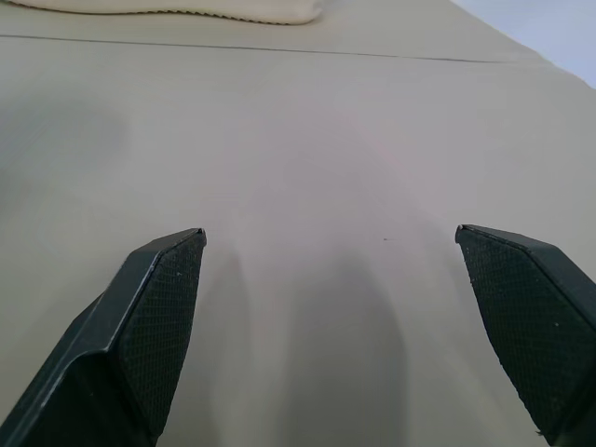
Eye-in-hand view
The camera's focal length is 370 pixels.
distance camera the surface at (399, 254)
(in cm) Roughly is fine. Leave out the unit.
13
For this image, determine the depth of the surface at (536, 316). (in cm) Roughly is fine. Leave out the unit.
7
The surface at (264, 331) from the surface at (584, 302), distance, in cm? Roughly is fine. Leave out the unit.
7
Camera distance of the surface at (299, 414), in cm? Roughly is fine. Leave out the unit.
9
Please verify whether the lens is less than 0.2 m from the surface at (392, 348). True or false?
true
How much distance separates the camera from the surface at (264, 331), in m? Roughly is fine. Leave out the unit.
0.10
